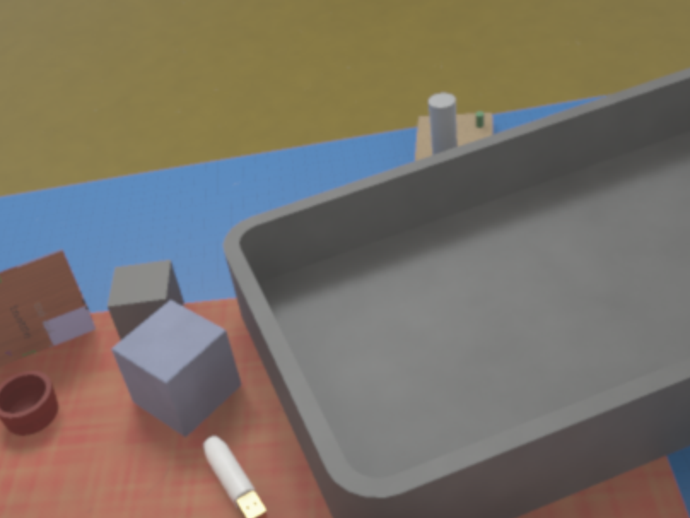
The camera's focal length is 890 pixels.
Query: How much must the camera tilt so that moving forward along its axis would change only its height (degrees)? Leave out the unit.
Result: 50
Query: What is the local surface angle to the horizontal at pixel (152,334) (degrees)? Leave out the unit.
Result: 0
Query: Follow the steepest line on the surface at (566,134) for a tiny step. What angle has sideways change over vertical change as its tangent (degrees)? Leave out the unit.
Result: 0
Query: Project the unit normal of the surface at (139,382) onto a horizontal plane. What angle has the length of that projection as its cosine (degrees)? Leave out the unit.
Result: 0
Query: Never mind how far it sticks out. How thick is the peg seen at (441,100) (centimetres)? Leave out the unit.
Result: 1.5
